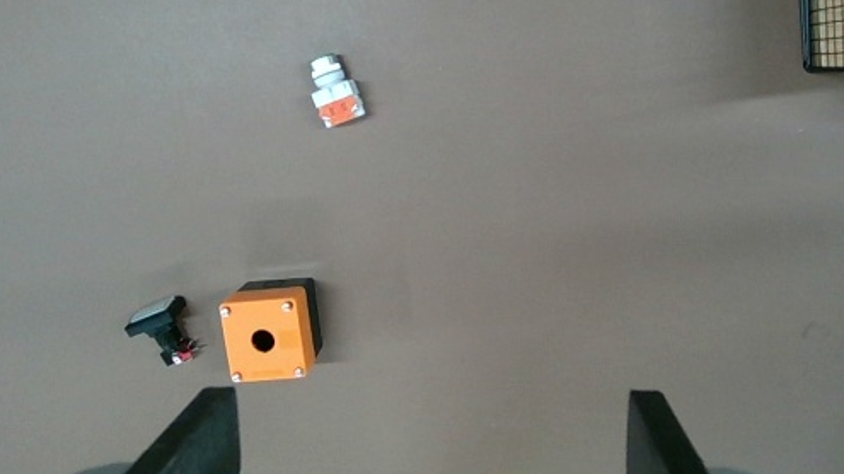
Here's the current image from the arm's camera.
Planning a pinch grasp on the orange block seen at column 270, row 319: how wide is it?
Just about 3 in.
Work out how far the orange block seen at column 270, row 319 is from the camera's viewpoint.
It's 23 in away.
